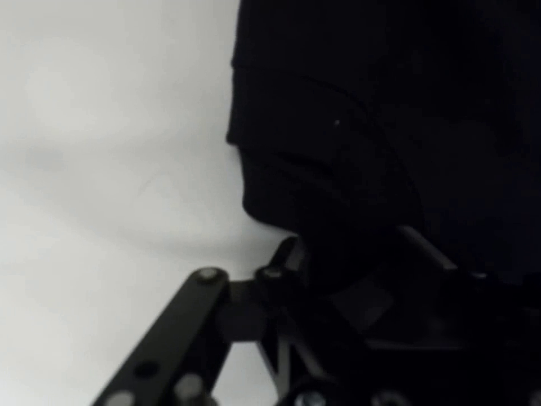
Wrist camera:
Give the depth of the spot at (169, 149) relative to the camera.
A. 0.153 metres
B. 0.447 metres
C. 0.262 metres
A.

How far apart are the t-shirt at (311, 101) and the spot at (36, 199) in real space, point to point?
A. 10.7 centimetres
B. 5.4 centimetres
A.

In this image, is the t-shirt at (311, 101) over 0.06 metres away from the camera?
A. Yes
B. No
A.

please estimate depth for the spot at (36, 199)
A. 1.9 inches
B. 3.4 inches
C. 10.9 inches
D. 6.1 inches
D.

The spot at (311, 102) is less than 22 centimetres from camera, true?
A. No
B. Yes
B.

